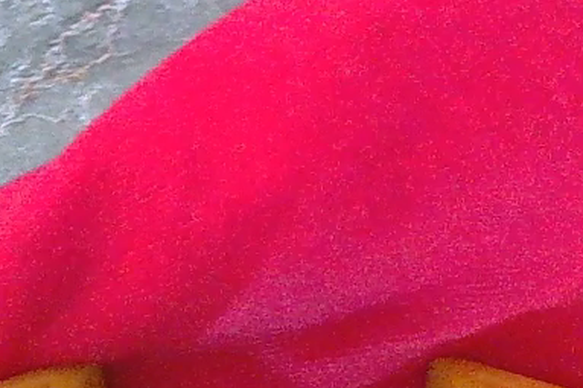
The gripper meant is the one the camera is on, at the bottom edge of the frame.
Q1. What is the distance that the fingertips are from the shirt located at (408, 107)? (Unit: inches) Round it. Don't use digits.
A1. Two inches.

